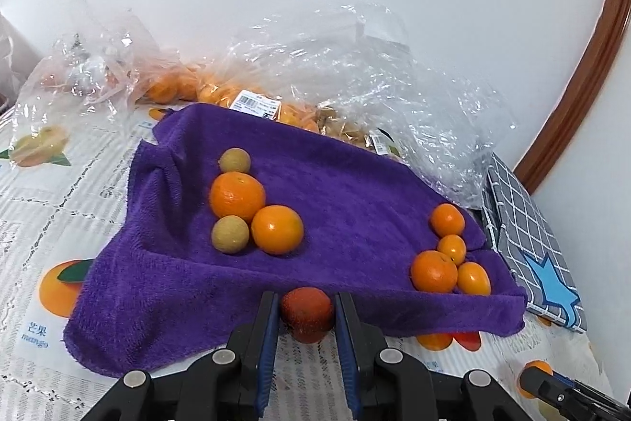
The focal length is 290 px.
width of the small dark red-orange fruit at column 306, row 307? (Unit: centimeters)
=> Probably around 2.1 cm.
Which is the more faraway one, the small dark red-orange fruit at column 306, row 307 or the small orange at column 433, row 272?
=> The small orange.
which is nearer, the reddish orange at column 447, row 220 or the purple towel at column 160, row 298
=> Going with the purple towel.
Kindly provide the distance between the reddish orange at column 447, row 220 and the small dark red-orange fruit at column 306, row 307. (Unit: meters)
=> 0.247 m or so.
